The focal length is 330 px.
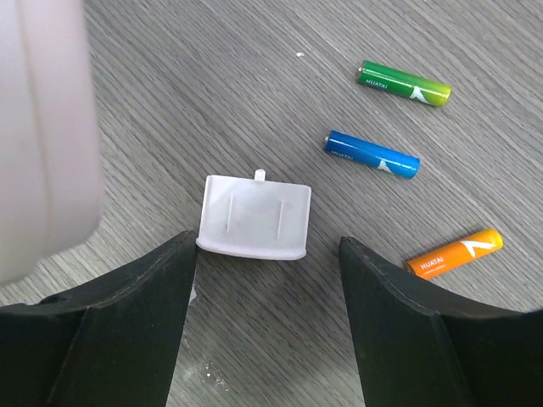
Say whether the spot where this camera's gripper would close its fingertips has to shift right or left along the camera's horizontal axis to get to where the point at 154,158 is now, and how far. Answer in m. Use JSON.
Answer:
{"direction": "left", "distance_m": 0.053}

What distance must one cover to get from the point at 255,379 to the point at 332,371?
0.03m

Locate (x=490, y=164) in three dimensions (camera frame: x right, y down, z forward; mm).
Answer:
(105, -19, 158)

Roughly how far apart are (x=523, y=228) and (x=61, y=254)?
215 mm

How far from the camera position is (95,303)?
0.07m

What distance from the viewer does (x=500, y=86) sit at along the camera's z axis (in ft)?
0.53

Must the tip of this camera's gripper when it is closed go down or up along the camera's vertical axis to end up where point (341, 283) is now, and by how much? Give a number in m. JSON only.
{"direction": "down", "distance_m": 0.018}

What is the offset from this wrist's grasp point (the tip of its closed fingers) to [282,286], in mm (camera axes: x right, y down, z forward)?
(7, 19, 1)

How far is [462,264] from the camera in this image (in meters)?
0.14

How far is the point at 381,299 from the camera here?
93 millimetres

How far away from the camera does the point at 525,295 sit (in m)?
0.15

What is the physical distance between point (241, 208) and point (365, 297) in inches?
2.35

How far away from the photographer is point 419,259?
0.479ft

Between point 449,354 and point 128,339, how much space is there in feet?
0.23

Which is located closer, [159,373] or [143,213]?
[159,373]

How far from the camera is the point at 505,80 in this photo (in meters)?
0.16

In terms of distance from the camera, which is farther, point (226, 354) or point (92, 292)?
point (226, 354)

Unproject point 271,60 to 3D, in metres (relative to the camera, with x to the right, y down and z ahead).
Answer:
(0.000, -0.070, 0.163)

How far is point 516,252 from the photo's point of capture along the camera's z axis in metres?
0.15

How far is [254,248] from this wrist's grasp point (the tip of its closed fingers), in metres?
0.01

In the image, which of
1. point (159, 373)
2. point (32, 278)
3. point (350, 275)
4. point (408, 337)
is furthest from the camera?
point (32, 278)

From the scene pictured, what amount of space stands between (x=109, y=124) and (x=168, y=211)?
0.170 feet

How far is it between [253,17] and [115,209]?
116 mm

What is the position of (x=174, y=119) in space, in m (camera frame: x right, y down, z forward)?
(-0.047, -0.040, 0.159)

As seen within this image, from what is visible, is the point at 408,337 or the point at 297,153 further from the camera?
the point at 297,153

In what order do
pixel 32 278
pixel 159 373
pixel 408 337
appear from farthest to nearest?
pixel 32 278 → pixel 159 373 → pixel 408 337

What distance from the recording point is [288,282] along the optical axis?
15.0cm
